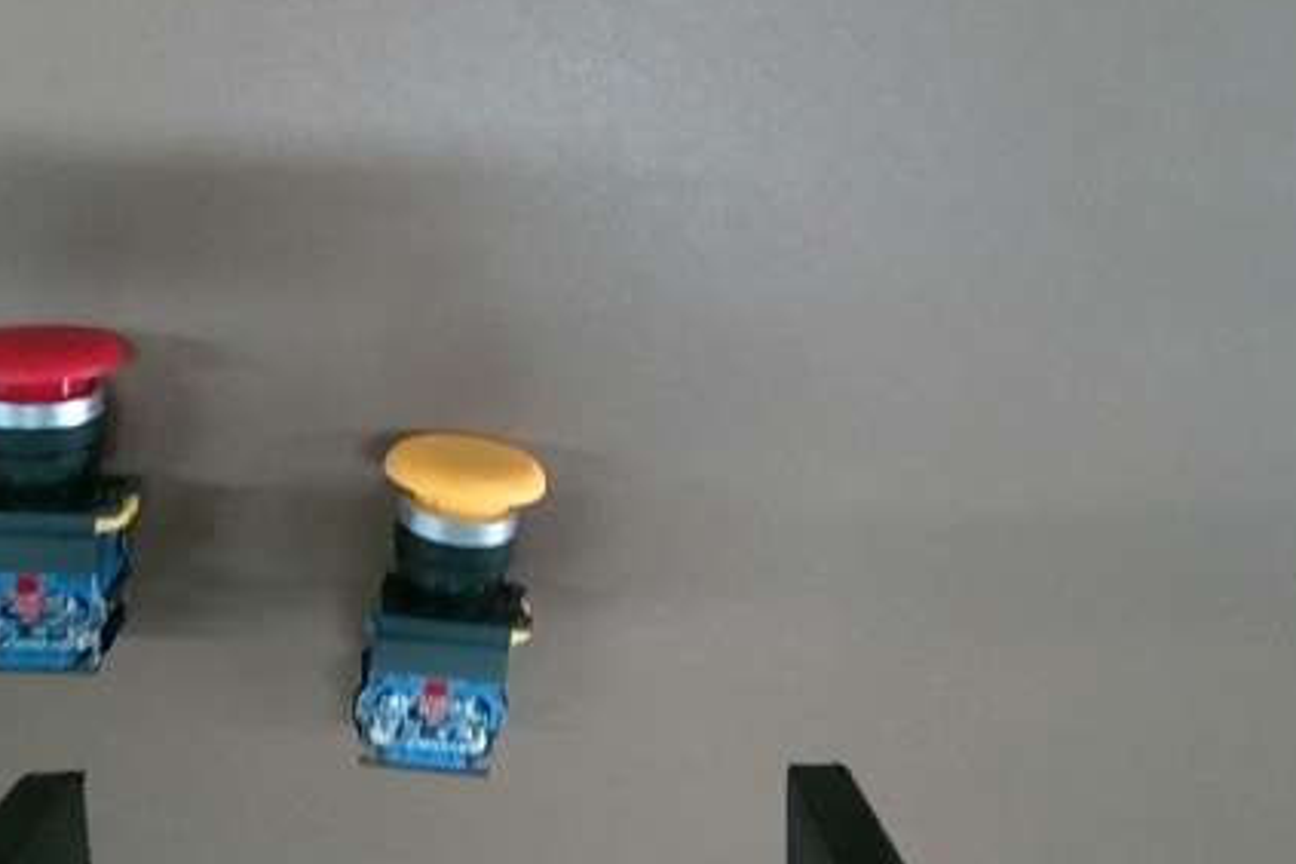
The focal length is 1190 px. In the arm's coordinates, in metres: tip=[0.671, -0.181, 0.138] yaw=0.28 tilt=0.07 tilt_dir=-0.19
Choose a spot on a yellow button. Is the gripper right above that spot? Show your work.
Yellow button: pixel (451, 605)
Going straight down, the gripper lands at: (434, 534)
Error right in the image: about 0.004 m
Error up in the image: about -0.019 m
Image right, in the arm's axes = (cos(yaw), sin(yaw)) = (cos(0.28), sin(0.28)) = (0.961, 0.276)
Image up, in the arm's axes = (-sin(yaw), cos(yaw)) = (-0.276, 0.961)
Move = error right * image right + error up * image up = 0.004 * (0.961, 0.276) + (-0.019) * (-0.276, 0.961) = (0.009, -0.017) m
New position = tip + move = (0.671, -0.181) + (0.009, -0.017) = (0.680, -0.198) m
Length of the move = sqrt(0.009^2 + (-0.017)^2) = 0.019 m
Lined up (within 0.02 m)? 0.019 < 0.02, so yes
